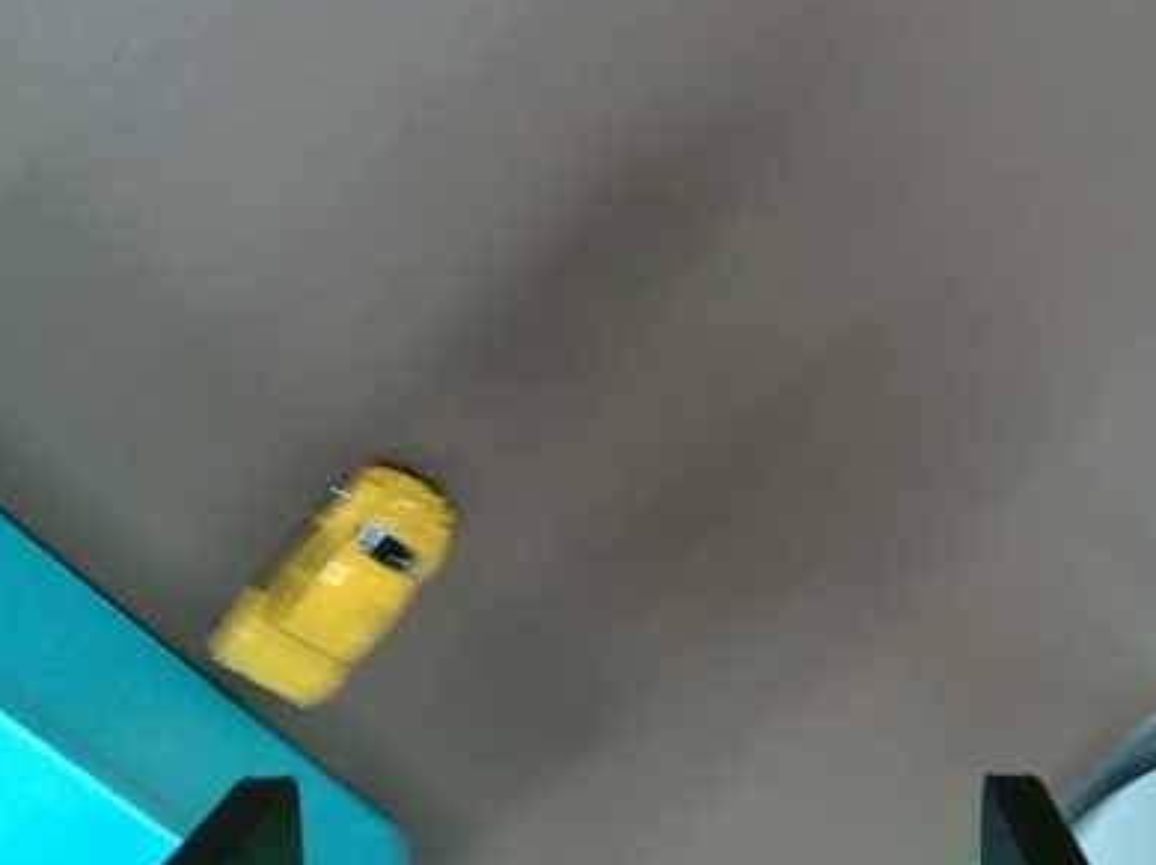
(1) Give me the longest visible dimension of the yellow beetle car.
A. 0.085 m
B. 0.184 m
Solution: A.
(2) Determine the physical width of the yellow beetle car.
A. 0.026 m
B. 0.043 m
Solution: B.
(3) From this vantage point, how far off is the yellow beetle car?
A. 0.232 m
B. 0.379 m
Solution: B.
